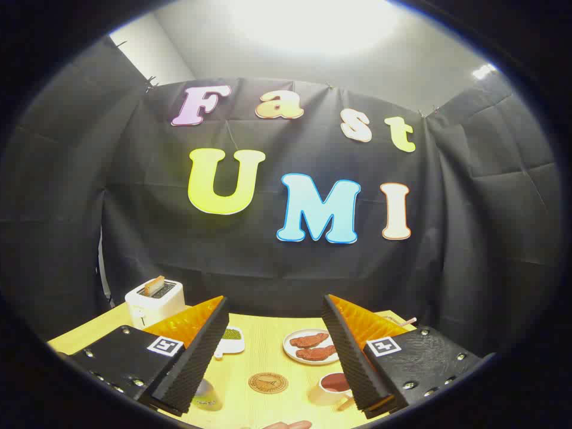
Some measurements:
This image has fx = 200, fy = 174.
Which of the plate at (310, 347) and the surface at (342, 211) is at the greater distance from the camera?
As for the plate at (310, 347) and the surface at (342, 211), the farther away is the surface at (342, 211).
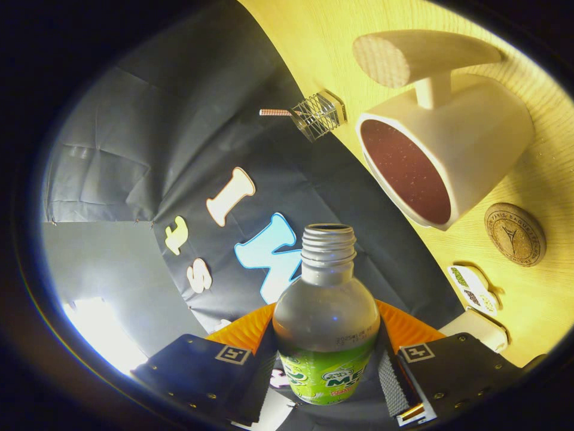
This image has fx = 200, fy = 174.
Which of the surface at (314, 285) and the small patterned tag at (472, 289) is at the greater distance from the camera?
As for the surface at (314, 285) and the small patterned tag at (472, 289), the farther away is the small patterned tag at (472, 289).
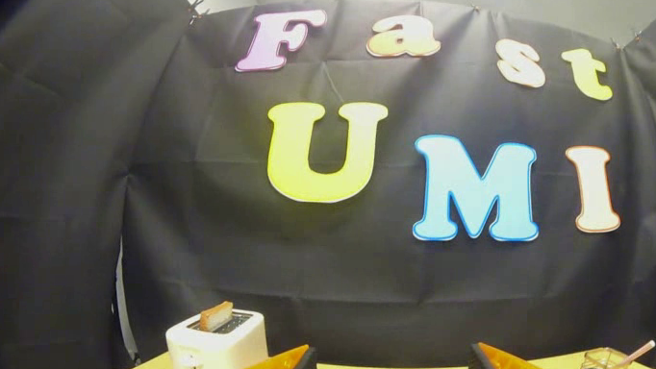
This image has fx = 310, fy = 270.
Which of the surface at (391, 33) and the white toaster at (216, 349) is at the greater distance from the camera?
As for the surface at (391, 33) and the white toaster at (216, 349), the farther away is the surface at (391, 33).
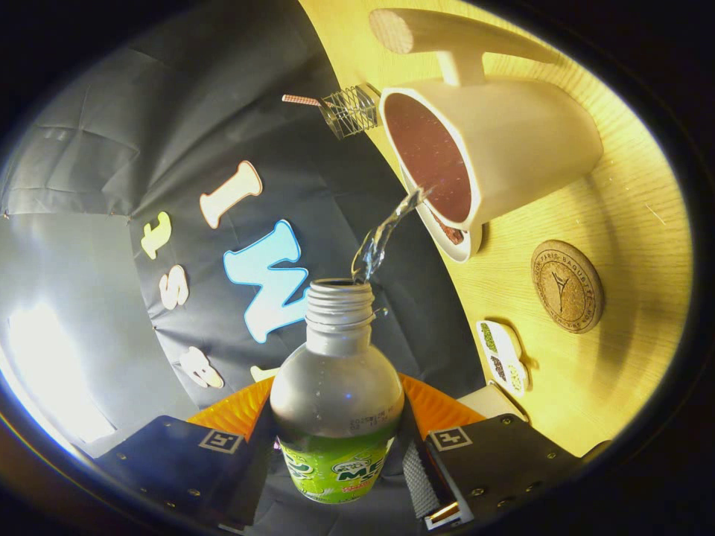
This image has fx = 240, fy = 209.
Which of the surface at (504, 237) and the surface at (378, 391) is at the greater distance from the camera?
As for the surface at (504, 237) and the surface at (378, 391), the farther away is the surface at (504, 237).
